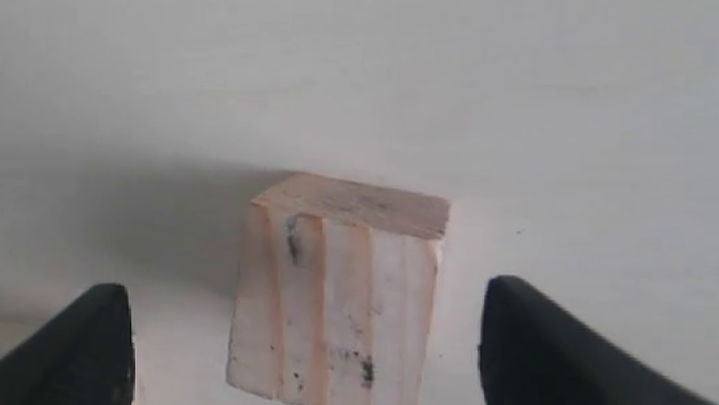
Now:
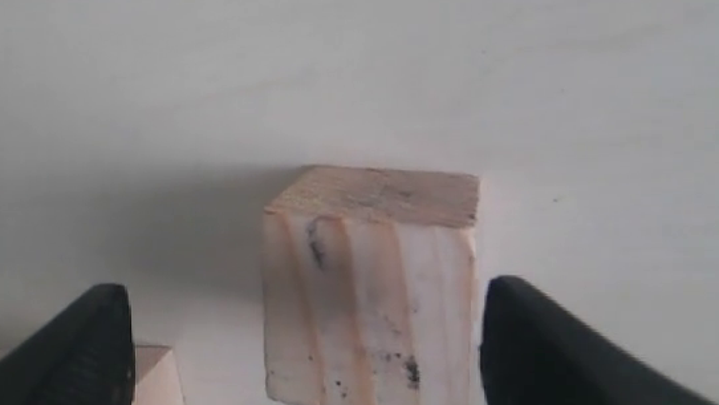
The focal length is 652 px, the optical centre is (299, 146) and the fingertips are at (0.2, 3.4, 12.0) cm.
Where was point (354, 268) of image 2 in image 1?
[326, 267]
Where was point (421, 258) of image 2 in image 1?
[390, 263]
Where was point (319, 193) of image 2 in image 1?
[301, 194]
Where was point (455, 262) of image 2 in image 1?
[421, 270]
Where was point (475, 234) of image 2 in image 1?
[442, 247]
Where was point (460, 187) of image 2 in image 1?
[432, 208]
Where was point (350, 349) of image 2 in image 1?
[312, 344]
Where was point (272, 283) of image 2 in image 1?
[246, 272]
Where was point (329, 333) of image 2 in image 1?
[294, 326]
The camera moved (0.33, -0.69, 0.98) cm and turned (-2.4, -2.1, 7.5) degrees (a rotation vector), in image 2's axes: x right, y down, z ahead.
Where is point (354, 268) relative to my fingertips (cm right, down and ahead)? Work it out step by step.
In image 1: (326, 267)
Lens distortion: small
Without the rotation = (326, 267) rotated by (2.4, 2.1, -7.5) degrees = (363, 233)
Shift in y = 233 - 268 = -35 px
Pixels from centre = 233 - 146 = 87 px
Depth = (focal length × move down - pixels from centre × move ahead) / shift = (652 × (-0.69) - 87 × 0.98) / (-35) = (-449.88 - 85.26) / (-35) = -535.14 / (-35) = 15.3 cm
Right of the camera = (x - centre x) × depth / focal length = (354 - 299) × 15.3 / 652 = 1.3 cm
Down from the camera = (y - centre y) × depth / focal length = (268 - 146) × 15.3 / 652 = 2.9 cm
Offset = (right, down, depth) - fingertips = (1.3, 2.9, 15.3) - (0.2, 3.4, 12.0) = (1.1, -0.5, 3.3) cm
Would the fingertips close on that exact spot? no
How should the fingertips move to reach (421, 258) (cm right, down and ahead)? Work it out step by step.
In image 1: (390, 263)
Lens distortion: small
Without the rotation = (390, 263) rotated by (2.4, 2.1, -7.5) degrees = (427, 221)
Shift in y = 221 - 258 = -37 px
Pixels from centre = 221 - 146 = 75 px
Depth = (focal length × move down - pixels from centre × move ahead) / shift = (652 × (-0.69) - 75 × 0.98) / (-37) = (-449.88 - 73.5) / (-37) = -523.38 / (-37) = 14.1 cm
Right of the camera = (x - centre x) × depth / focal length = (421 - 299) × 14.1 / 652 = 2.6 cm
Down from the camera = (y - centre y) × depth / focal length = (258 - 146) × 14.1 / 652 = 2.4 cm
Offset = (right, down, depth) - fingertips = (2.6, 2.4, 14.1) - (0.2, 3.4, 12.0) = (2.4, -1.0, 2.1) cm
Would the fingertips close on that exact spot? no
